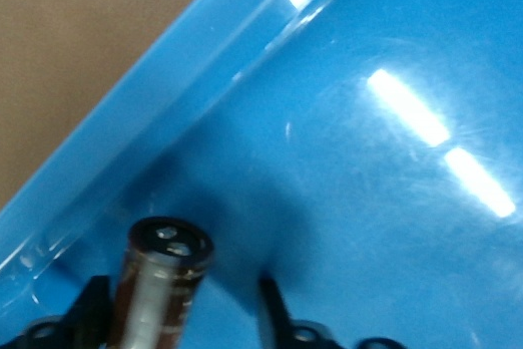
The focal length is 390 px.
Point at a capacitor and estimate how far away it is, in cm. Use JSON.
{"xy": [168, 253], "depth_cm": 11.9}
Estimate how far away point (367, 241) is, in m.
0.138
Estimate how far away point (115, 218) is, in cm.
14.6
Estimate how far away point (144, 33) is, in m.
0.127
